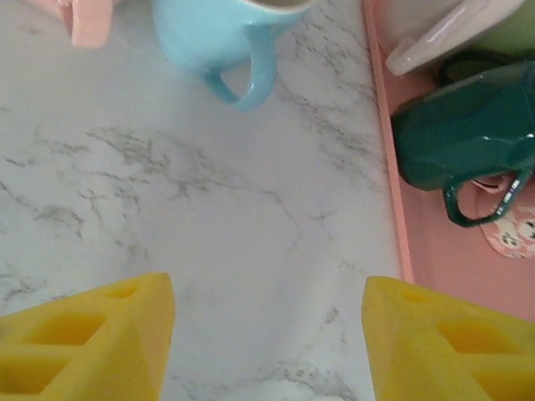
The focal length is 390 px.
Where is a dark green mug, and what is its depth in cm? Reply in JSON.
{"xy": [504, 119], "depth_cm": 25.3}
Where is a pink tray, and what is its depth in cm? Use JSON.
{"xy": [449, 259], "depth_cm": 33.9}
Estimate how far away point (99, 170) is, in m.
0.225
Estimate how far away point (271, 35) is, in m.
0.192
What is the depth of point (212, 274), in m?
0.244
